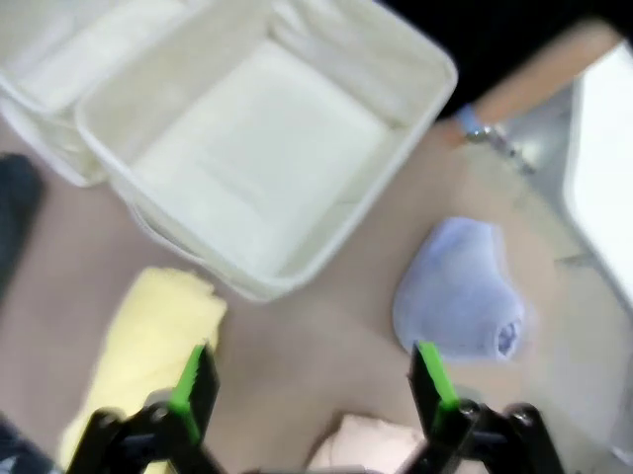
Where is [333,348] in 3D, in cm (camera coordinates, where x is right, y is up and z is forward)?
(1.7, -11.0, 36.9)

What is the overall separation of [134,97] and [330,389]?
1.127 ft

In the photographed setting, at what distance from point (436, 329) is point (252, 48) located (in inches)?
14.74

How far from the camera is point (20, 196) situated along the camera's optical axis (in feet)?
0.86

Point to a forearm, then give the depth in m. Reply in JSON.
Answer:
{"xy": [534, 80], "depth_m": 0.387}

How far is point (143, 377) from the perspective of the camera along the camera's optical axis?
25.1cm

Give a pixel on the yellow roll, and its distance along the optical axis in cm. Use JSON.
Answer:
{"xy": [149, 346], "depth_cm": 25.9}

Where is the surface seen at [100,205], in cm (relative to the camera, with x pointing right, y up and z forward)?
(-22.5, 4.0, 32.5)

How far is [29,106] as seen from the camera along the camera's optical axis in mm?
196

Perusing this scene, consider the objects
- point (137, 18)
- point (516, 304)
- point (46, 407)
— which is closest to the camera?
point (516, 304)

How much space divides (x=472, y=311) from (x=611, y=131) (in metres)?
0.86

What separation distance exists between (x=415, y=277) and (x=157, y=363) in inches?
10.53

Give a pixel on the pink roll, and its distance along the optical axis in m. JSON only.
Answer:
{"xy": [366, 445], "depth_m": 0.308}

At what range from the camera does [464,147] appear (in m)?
0.48

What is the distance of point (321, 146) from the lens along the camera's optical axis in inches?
15.83

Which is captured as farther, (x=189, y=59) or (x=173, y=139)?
(x=173, y=139)

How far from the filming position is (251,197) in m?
0.37

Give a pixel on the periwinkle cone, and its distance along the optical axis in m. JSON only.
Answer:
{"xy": [460, 290], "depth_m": 0.286}

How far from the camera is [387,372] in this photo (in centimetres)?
38.0

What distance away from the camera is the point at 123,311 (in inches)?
10.52

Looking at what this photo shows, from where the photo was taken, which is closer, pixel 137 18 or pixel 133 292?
pixel 133 292
